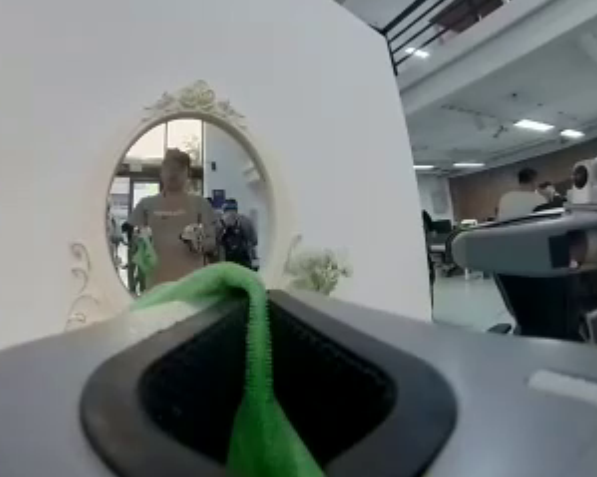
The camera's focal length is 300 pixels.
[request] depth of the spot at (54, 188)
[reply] Approximately 0.639 metres.
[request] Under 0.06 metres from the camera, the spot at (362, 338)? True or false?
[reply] false
